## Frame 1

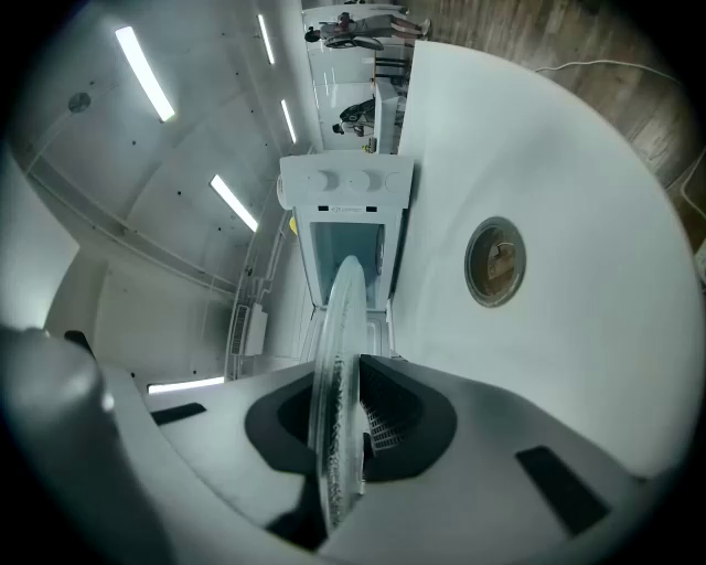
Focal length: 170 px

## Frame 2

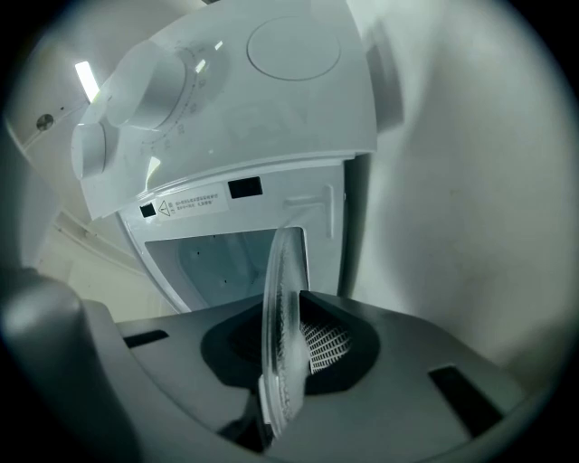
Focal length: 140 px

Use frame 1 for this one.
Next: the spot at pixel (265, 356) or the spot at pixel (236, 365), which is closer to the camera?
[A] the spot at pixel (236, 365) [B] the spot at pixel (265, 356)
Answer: A
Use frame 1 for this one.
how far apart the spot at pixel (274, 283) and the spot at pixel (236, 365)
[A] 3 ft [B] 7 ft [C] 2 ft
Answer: B
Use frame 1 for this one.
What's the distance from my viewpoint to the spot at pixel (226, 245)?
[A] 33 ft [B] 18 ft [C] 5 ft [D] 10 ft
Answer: D
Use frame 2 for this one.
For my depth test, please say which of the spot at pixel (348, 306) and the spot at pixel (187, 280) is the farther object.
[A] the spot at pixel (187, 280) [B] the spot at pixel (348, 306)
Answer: A
